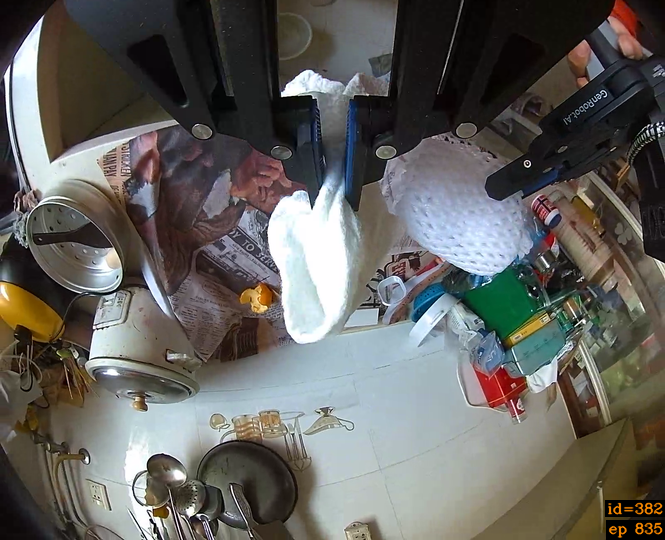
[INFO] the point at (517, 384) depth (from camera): 0.603 m
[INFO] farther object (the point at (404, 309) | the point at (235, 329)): The point at (404, 309)
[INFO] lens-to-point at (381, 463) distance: 0.504 m
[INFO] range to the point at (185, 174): 0.298 m
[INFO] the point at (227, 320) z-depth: 0.536 m
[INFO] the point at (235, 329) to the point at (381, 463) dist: 0.532 m
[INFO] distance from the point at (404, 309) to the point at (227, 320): 0.504 m
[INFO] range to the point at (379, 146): 0.073 m
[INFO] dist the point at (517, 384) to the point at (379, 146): 0.872 m
